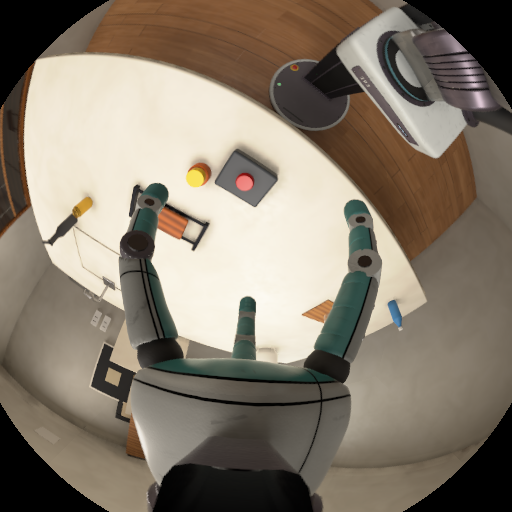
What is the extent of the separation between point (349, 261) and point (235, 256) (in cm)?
69.4

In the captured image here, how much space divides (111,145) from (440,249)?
322.9 cm

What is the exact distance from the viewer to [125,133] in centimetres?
38.1

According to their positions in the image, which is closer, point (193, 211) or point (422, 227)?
point (193, 211)

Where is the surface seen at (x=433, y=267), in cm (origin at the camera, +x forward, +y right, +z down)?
(151.7, 236.0, 15.3)

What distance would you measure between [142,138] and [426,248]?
308.8cm

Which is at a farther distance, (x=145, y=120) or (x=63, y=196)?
(x=63, y=196)

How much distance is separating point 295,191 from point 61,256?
1893mm

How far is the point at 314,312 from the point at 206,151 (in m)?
1.017

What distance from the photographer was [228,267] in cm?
79.9

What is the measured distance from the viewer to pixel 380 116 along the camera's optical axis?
85.8 centimetres

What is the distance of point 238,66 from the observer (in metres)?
0.739

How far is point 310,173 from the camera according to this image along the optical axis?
1.588ft

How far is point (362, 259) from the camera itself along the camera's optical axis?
0.062 meters

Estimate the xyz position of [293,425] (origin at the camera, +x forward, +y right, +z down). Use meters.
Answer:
(0.022, 0.007, 0.032)

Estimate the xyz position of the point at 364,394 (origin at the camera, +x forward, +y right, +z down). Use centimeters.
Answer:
(153.7, 144.3, 184.2)

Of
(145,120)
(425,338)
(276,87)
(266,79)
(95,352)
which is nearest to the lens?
(145,120)

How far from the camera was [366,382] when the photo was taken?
1629mm

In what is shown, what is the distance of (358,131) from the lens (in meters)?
1.000

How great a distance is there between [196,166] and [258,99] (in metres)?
1.009

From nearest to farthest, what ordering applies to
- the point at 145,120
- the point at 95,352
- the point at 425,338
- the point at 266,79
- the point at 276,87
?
1. the point at 145,120
2. the point at 276,87
3. the point at 266,79
4. the point at 425,338
5. the point at 95,352

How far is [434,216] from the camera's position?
135.9 cm

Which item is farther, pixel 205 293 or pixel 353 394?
pixel 353 394
